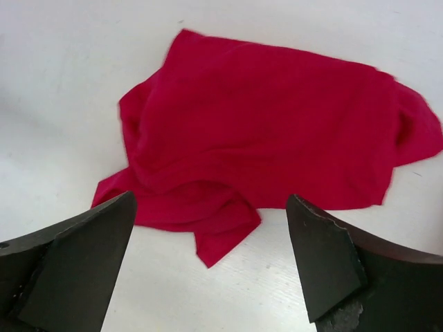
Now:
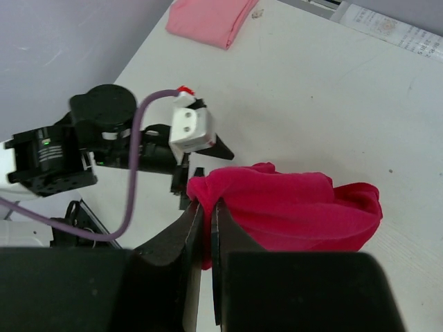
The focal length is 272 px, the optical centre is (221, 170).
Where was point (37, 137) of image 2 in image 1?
moved
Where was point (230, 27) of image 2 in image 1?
out of view
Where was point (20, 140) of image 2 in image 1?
moved
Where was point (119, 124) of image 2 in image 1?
moved
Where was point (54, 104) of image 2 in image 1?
out of view
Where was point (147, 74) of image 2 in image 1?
out of view
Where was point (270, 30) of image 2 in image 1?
out of view
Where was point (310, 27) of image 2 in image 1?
out of view
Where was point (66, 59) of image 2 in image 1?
out of view
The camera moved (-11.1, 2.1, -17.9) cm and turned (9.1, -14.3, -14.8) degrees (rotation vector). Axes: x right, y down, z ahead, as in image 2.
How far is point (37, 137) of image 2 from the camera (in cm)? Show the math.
Match in image 1: it moved, so can't triangulate
Estimated depth ≈ 32.2 cm
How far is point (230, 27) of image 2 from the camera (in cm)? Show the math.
Match in image 1: out of view, so can't triangulate
Estimated depth ≈ 63.9 cm
